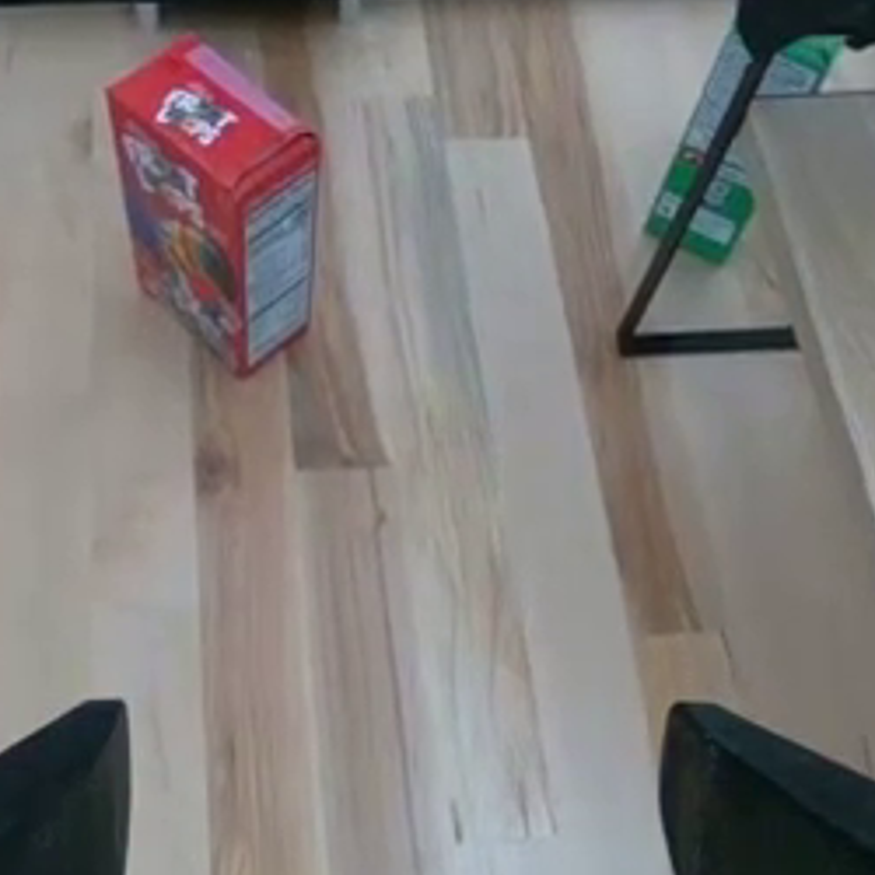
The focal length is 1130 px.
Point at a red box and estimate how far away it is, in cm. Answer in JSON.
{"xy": [218, 152], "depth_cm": 40.8}
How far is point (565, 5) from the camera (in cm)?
62.0
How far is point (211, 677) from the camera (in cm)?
45.6
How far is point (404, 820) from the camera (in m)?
0.435
